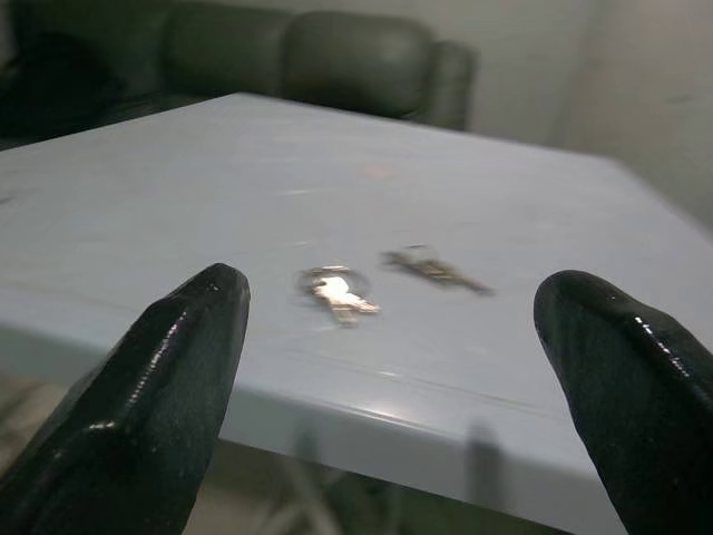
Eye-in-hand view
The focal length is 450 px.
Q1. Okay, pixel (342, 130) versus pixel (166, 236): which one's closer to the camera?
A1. Pixel (166, 236).

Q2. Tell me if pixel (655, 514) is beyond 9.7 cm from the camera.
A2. No.

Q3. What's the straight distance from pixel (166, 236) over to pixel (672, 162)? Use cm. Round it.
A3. Approx. 91 cm.

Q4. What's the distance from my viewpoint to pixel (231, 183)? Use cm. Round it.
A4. Approx. 45 cm.

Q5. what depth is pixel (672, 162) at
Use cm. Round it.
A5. Approx. 84 cm.

